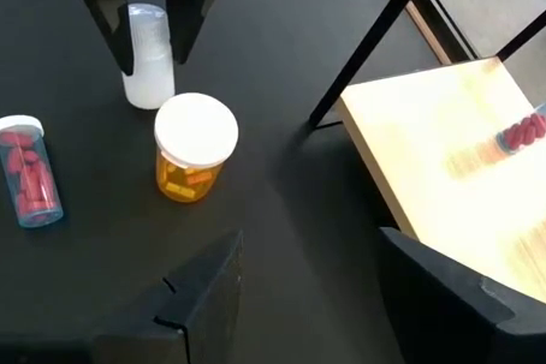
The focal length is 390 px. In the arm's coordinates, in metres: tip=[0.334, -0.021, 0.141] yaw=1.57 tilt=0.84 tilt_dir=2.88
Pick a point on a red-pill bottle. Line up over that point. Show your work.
Red-pill bottle: pixel (15, 130)
Spot straight below the gripper: (230, 316)
Offset right in the image ≈ -0.135 m
Offset up in the image ≈ 0.094 m
Image right, in the arm's axes = (cos(yaw), sin(yaw)) = (cos(1.57), sin(1.57)) = (0.001, 1.000)
Image up, in the arm's axes = (-sin(yaw), cos(yaw)) = (-1.000, 0.001)
Move = offset right · image right + offset up · image up = -0.135 · (0.001, 1.000) + 0.094 · (-1.000, 0.001) = (-0.094, -0.135) m
New position = tip + move = (0.334, -0.021) + (-0.094, -0.135) = (0.240, -0.156) m
Length of the move = √((-0.094)² + (-0.135)²) = 0.165 m
Already lined up (within 0.02 m)? 0.165 ≥ 0.02, so no
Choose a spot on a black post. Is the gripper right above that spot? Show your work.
Black post: pixel (397, 3)
Spot straight below the gripper: (230, 316)
Offset right in the image ≈ 0.064 m
Offset up in the image ≈ 0.154 m
Image right, in the arm's axes = (cos(yaw), sin(yaw)) = (cos(1.57), sin(1.57)) = (0.001, 1.000)
Image up, in the arm's axes = (-sin(yaw), cos(yaw)) = (-1.000, 0.001)
Move = offset right · image right + offset up · image up = 0.064 · (0.001, 1.000) + 0.154 · (-1.000, 0.001) = (-0.154, 0.064) m
New position = tip + move = (0.334, -0.021) + (-0.154, 0.064) = (0.180, 0.043) m
Length of the move = √((-0.154)² + 0.064²) = 0.167 m
Lined up (within 0.02 m)? 0.167 ≥ 0.02, so no
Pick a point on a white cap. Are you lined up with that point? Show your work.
White cap: pixel (196, 126)
Spot straight below the gripper: (230, 316)
Offset right in the image ≈ -0.034 m
Offset up in the image ≈ 0.090 m
Image right, in the arm's axes = (cos(yaw), sin(yaw)) = (cos(1.57), sin(1.57)) = (0.001, 1.000)
Image up, in the arm's axes = (-sin(yaw), cos(yaw)) = (-1.000, 0.001)
Move = offset right · image right + offset up · image up = -0.034 · (0.001, 1.000) + 0.090 · (-1.000, 0.001) = (-0.090, -0.034) m
New position = tip + move = (0.334, -0.021) + (-0.090, -0.034) = (0.244, -0.055) m
Length of the move = √((-0.090)² + (-0.034)²) = 0.096 m
Lined up (within 0.02 m)? 0.096 ≥ 0.02, so no
